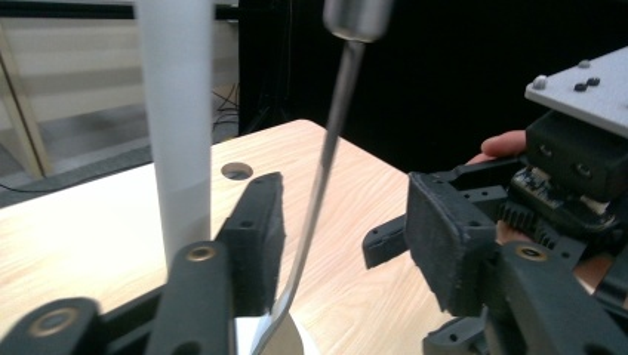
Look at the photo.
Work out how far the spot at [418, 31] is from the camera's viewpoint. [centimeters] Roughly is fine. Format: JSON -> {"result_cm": 104}
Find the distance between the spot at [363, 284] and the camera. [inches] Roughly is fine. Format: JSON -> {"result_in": 15}
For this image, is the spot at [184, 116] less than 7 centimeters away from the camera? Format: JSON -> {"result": false}
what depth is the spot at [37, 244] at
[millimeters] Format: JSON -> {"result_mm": 339}
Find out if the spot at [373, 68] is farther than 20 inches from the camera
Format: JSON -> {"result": true}
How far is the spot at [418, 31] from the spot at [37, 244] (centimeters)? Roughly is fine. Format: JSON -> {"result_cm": 109}
